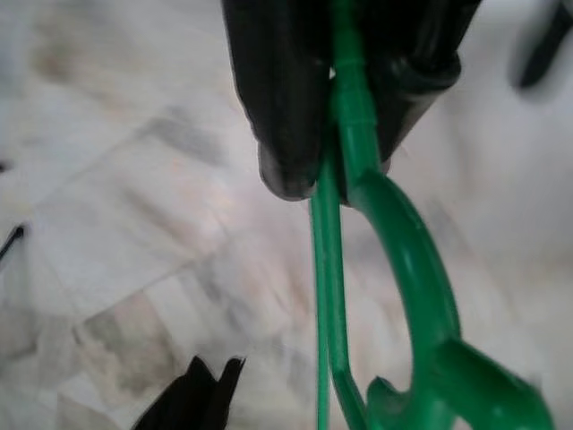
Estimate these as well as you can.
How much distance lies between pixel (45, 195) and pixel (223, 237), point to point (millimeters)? 442 millimeters
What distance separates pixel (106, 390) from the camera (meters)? 1.049 meters
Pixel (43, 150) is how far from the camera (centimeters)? 81.6 centimeters
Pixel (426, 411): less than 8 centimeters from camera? yep
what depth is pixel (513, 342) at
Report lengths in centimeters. 86.6 centimeters
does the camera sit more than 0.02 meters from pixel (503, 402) yep
